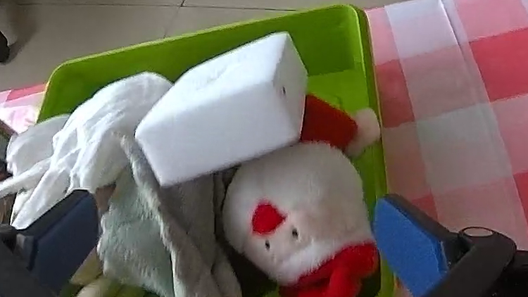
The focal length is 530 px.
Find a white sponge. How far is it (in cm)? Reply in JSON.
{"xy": [236, 106], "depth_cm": 22.1}
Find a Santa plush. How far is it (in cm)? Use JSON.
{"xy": [295, 211], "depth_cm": 23.7}
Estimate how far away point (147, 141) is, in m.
0.23
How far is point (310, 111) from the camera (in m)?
0.27
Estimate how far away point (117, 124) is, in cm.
30.0
